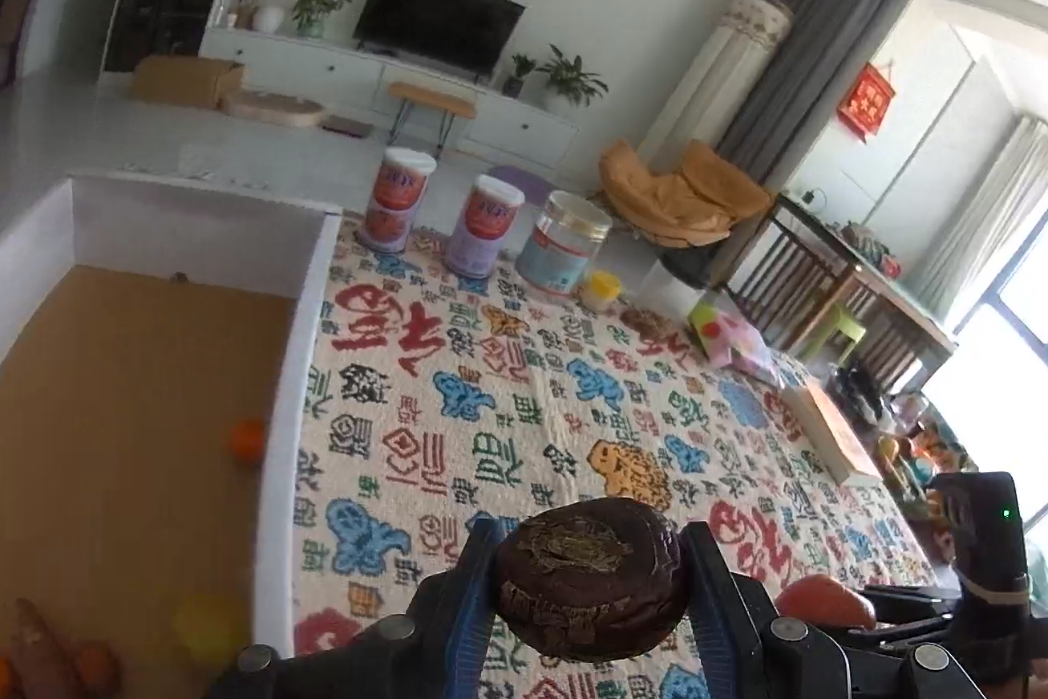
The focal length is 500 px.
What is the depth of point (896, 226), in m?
2.763
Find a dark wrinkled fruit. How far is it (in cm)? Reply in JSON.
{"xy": [588, 579], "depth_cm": 9.6}
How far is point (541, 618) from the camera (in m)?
0.093
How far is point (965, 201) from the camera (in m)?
2.639
